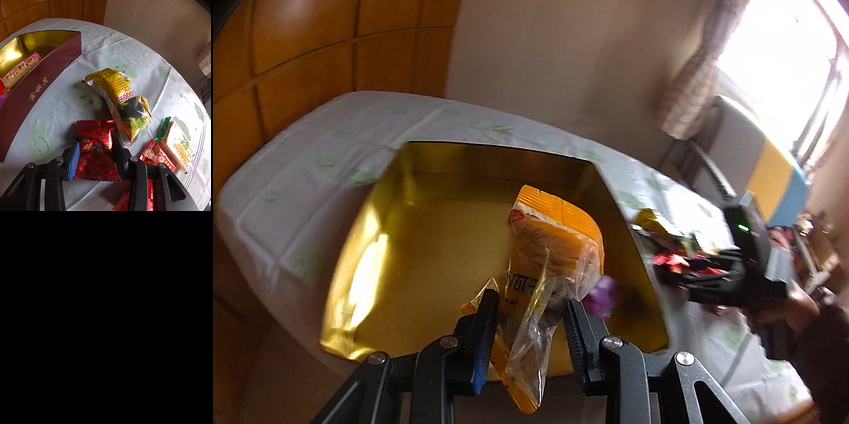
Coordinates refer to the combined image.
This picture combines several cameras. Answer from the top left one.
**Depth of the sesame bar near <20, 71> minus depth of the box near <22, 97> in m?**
~0.038 metres

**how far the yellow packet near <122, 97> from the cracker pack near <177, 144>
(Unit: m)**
~0.116 metres

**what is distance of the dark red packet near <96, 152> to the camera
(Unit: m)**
~0.094 metres

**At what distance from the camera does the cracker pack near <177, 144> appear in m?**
~0.118 metres

